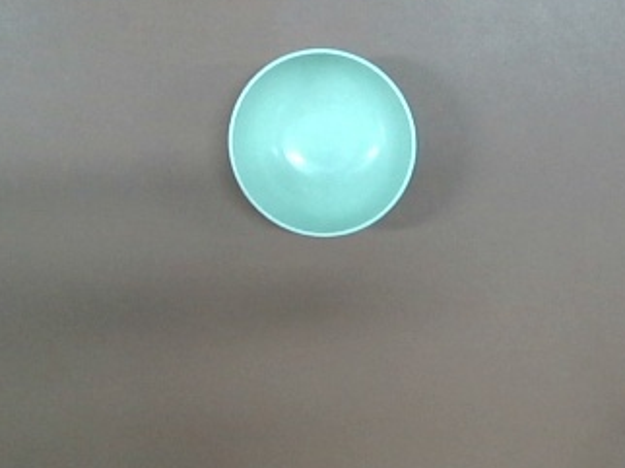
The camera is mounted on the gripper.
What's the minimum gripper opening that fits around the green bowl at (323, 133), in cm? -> It measures about 14.1 centimeters.
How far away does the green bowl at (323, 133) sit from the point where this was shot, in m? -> Its depth is about 0.585 meters.
